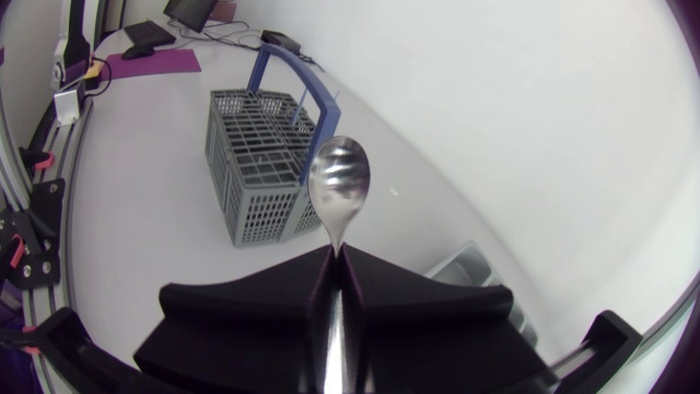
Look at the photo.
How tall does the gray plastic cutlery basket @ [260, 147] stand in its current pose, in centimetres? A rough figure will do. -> around 20 centimeters
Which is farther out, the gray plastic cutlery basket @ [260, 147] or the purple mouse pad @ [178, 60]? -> the purple mouse pad
